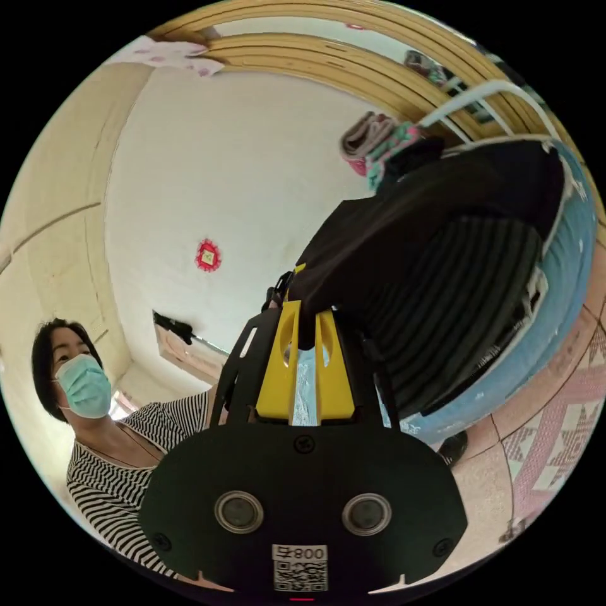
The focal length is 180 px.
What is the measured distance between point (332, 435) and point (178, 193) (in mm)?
1497

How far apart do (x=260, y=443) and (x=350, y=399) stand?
0.121 feet

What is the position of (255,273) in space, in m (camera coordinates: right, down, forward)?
(-0.342, -0.236, 1.180)

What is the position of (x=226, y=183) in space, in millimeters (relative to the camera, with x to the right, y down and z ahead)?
(-481, -757, 867)

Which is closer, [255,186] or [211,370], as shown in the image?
[255,186]

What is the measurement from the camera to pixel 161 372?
7.385 feet

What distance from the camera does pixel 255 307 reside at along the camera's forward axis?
4.366 feet

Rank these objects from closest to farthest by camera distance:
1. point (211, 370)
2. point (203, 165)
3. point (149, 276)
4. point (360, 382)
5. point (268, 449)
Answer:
1. point (268, 449)
2. point (360, 382)
3. point (203, 165)
4. point (149, 276)
5. point (211, 370)

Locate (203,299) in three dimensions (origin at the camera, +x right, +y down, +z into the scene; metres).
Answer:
(-0.857, -0.065, 1.347)

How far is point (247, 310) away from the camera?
1354mm

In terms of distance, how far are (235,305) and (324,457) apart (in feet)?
4.658

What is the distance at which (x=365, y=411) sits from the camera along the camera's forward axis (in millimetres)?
58

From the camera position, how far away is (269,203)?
3.023ft

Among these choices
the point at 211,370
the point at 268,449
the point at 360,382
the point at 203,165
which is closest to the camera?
the point at 268,449

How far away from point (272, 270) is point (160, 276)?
1.097m

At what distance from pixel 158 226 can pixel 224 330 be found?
106.4 cm

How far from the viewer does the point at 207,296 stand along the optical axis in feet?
4.355

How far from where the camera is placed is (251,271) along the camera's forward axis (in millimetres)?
1177

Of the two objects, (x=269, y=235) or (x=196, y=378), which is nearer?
(x=269, y=235)

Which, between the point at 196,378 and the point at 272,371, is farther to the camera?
the point at 196,378

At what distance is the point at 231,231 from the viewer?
103.5cm

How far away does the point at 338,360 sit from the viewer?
7.8 centimetres

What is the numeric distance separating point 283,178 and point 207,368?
2.183 meters
